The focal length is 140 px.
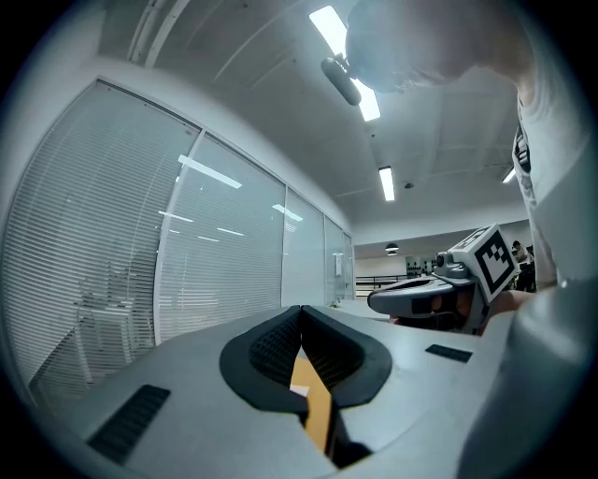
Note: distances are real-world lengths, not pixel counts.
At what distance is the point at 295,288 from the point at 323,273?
81.6 centimetres

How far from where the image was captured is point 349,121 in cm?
182.5

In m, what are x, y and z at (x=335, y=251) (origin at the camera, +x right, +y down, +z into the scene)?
(0.767, 0.271, 2.903)

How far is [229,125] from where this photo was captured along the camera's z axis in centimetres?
110.3

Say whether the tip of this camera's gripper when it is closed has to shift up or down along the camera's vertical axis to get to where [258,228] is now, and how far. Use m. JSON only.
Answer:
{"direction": "up", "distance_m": 0.148}

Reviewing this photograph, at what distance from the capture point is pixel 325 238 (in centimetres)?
256.3

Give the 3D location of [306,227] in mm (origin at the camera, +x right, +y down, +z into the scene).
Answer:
(113, -158, 2103)

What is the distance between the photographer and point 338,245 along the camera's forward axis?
3040 mm

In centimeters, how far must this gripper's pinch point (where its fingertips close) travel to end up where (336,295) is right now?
298.9

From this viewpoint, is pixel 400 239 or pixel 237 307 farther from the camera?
pixel 400 239

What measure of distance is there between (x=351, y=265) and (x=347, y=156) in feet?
8.83

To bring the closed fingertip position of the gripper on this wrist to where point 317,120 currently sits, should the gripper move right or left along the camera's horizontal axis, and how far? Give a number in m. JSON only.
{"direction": "right", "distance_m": 0.276}

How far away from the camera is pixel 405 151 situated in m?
2.17

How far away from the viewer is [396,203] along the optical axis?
3.78 meters

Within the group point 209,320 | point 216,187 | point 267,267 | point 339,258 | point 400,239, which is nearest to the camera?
point 209,320

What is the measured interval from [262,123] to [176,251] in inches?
69.40

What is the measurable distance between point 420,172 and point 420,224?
1.55 m

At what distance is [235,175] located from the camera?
3.901 ft

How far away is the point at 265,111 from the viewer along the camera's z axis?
1554 mm

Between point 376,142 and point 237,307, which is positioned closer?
point 237,307

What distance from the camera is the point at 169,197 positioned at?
736mm

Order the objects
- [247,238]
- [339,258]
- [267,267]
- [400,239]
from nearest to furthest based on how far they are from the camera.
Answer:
[247,238]
[267,267]
[339,258]
[400,239]

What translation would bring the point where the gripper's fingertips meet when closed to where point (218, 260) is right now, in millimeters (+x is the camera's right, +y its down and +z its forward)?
(-639, 120, 894)

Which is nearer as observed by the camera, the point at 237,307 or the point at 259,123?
the point at 237,307

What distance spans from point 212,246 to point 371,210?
438.9cm

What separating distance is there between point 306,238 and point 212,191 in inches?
55.04

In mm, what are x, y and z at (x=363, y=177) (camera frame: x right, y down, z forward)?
(1467, -1411, 2951)
